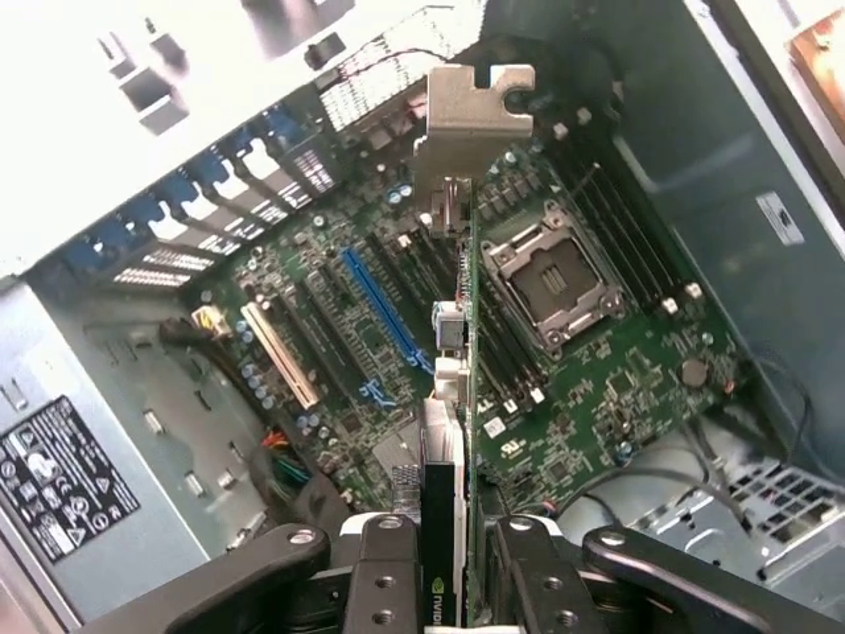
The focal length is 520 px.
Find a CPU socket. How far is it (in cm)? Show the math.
Pixel: (556, 280)
Opposite edges: (524, 232), (587, 326)
Size in the image = sqrt((587 - 524)^2 + (326 - 232)^2) = 113 px
Actual size ≈ 8.3 cm
Depth = focal length * actual size / size in the image = 520 * 8.3 / 113 = 38.2 cm
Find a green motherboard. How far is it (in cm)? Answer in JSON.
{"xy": [345, 280], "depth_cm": 38.3}
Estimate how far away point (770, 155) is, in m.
0.24
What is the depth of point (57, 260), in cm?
26.6
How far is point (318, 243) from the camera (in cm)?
38.3
